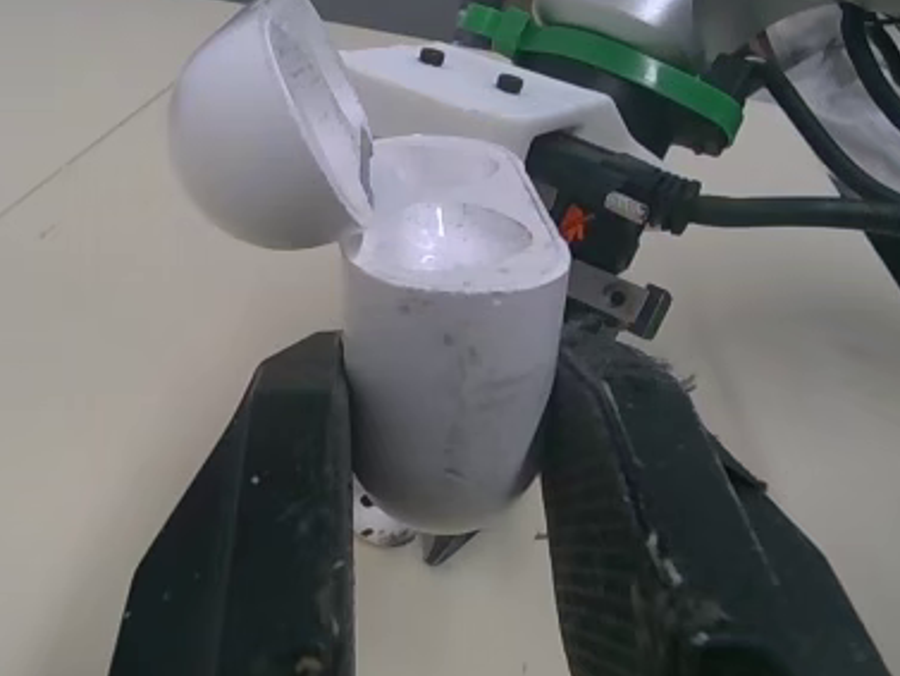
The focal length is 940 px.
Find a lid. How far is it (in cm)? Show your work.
Position in the image: (268, 125)
Opposite edges: (218, 32), (323, 244)
Span in the image = sqrt((323 - 218)^2 + (244 - 32)^2) = 237 px
Physical span ≈ 2.2 cm
Depth = focal length * physical span / span in the image = 940 * 2.2 / 237 = 8.7 cm
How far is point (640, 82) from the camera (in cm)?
22.3
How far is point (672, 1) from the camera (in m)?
0.226
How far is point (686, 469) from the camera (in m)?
0.068
